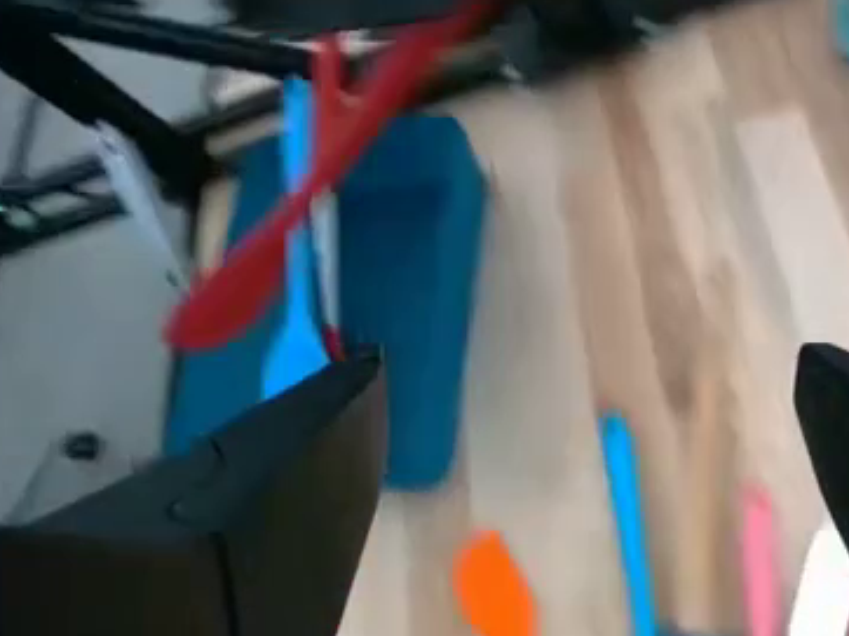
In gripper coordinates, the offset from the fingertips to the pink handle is 4.4 inches to the right, 9.4 inches down and 8.7 inches forward.
